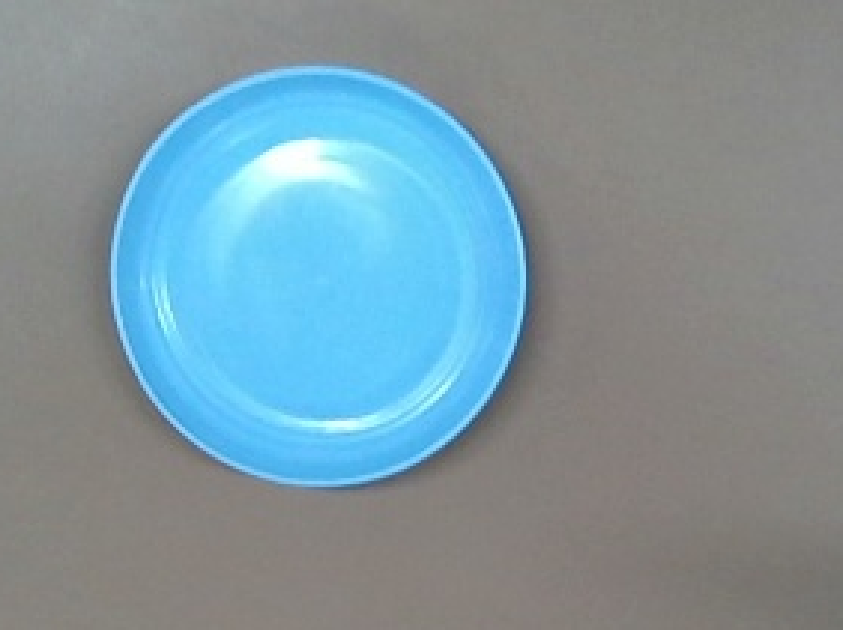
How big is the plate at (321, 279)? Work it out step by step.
Real size: about 20.0 cm
Edge pixels: (318, 67), (318, 485)
Apparent size = 485 - 67 = 418 px
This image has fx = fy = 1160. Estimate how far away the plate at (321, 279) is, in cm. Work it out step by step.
Depth = focal length * real size / apparent size = 1160 * 20.0 / 418 = 55.5 cm
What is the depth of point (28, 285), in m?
0.581
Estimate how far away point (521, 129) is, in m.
0.557
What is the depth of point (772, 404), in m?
0.574
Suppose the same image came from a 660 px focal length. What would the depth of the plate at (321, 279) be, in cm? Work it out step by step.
Depth = focal length * real size / apparent size = 660 * 20.0 / 418 = 31.6 cm
